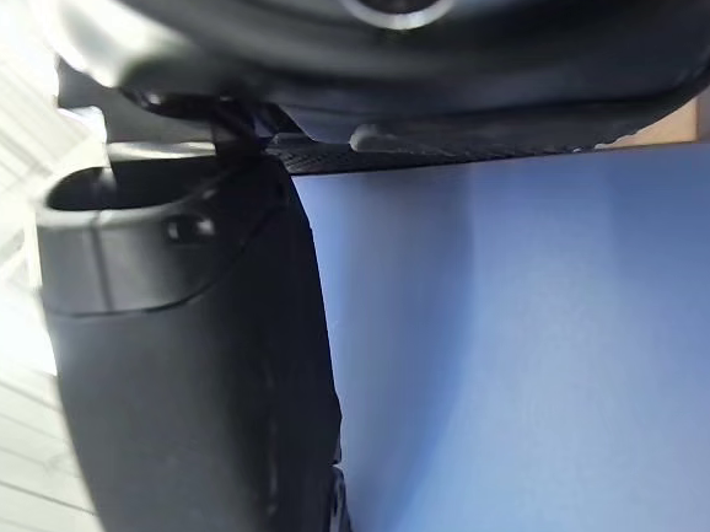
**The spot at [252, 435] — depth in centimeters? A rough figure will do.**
6 centimeters

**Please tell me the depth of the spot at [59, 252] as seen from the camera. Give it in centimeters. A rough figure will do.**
5 centimeters

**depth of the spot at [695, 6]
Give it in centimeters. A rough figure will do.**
4 centimeters

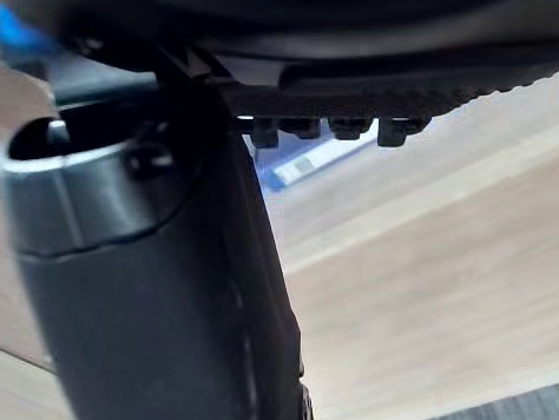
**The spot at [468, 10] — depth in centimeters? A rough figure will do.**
5 centimeters

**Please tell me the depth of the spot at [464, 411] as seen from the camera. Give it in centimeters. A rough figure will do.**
48 centimeters

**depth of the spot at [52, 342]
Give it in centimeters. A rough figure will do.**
6 centimeters

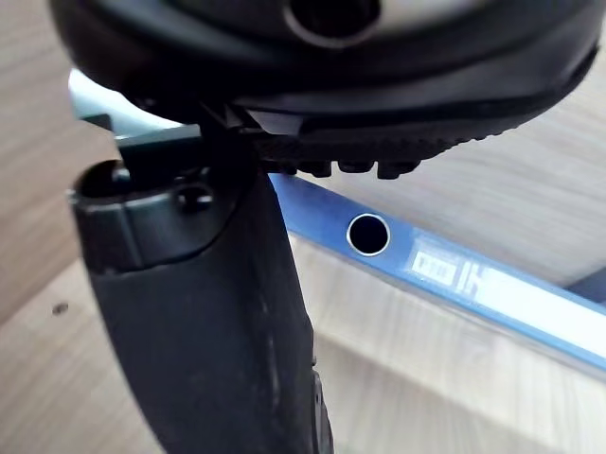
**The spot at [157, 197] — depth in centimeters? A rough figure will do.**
5 centimeters

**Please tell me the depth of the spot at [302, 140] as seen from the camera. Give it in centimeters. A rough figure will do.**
6 centimeters

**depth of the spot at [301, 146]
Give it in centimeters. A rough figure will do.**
7 centimeters

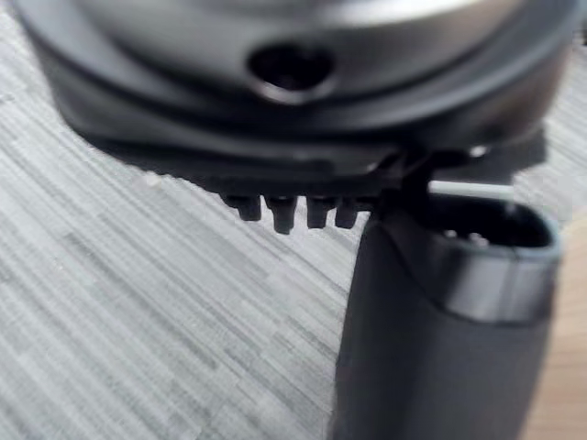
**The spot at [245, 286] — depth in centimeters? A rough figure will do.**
57 centimeters

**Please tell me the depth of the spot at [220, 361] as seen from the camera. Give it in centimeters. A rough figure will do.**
49 centimeters

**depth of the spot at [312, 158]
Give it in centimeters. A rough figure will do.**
4 centimeters

